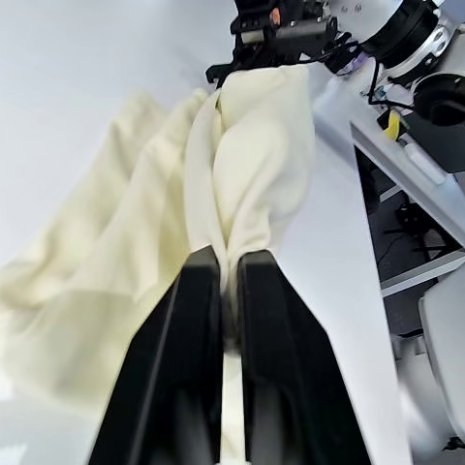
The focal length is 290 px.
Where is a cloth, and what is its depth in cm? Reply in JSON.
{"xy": [210, 173], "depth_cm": 11.0}
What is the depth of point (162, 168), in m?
0.20
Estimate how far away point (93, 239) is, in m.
0.16
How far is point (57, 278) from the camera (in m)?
0.14
